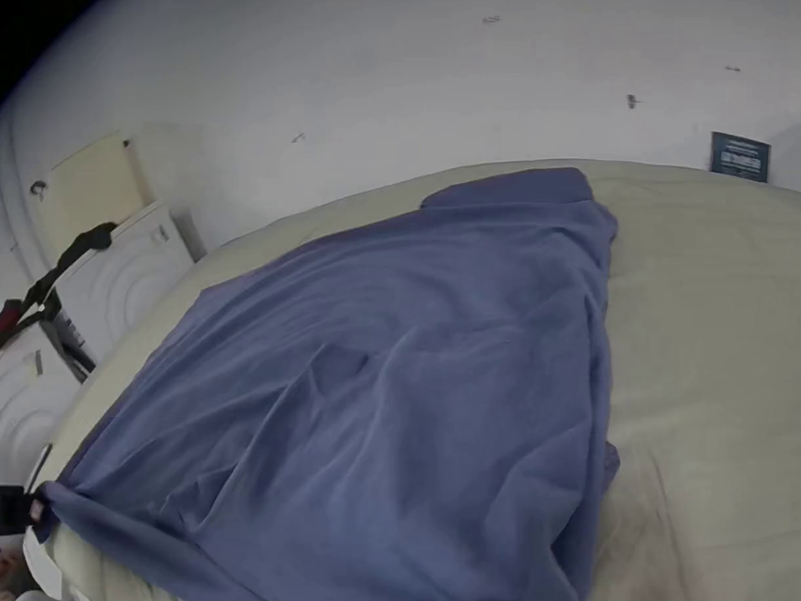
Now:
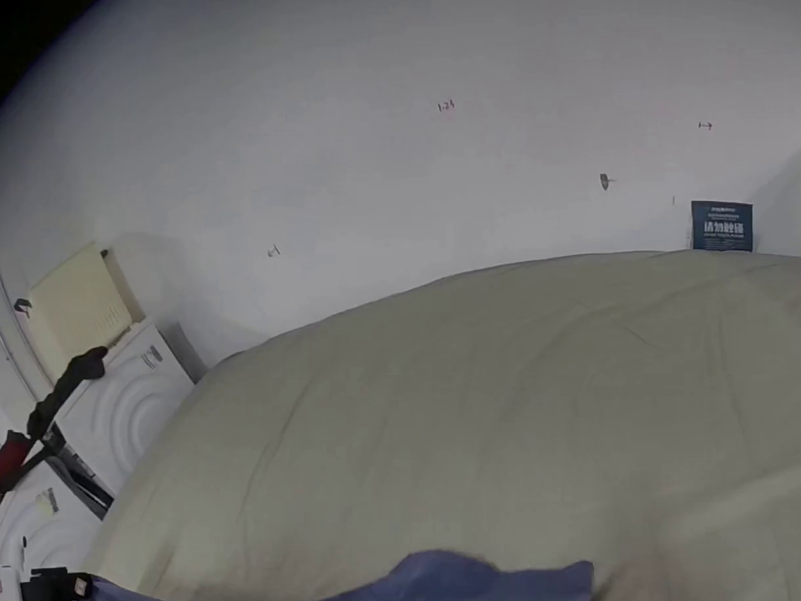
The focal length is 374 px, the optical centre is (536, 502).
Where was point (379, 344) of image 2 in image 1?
[395, 197]
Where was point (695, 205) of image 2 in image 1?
[715, 136]
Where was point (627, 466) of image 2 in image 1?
[636, 238]
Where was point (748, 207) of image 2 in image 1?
[766, 147]
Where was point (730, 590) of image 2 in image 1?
[745, 311]
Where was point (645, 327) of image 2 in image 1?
[658, 188]
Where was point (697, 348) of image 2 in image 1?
[706, 202]
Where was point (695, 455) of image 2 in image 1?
[702, 242]
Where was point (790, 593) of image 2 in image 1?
out of view
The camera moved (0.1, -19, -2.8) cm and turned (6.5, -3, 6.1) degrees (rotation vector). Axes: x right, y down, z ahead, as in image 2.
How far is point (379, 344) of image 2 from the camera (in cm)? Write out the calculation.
In image 1: (395, 197)
Lens distortion: too large to triangulate
Depth by eye ≈ 63.5 cm
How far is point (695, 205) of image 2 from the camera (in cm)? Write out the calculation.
In image 1: (715, 136)
Lens distortion: too large to triangulate
Depth by eye ≈ 70.5 cm
